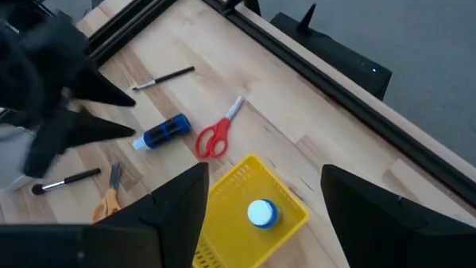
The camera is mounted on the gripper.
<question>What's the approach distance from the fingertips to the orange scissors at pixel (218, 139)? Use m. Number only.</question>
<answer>0.307</answer>
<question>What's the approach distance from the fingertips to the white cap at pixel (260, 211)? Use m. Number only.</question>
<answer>0.139</answer>
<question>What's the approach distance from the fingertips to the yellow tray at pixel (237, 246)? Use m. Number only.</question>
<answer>0.190</answer>
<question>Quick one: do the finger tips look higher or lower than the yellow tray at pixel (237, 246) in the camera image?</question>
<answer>Higher.</answer>
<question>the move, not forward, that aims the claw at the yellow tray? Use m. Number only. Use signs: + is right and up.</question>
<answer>(-0.017, -0.229)</answer>
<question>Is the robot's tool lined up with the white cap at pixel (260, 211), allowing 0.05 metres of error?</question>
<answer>Nope.</answer>
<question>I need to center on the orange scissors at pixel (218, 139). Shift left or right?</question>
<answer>left</answer>
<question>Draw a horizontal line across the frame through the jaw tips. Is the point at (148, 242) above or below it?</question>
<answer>Below.</answer>
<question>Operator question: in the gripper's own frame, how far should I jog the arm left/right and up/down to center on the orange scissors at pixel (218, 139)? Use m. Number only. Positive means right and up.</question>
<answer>(-0.051, -0.113)</answer>
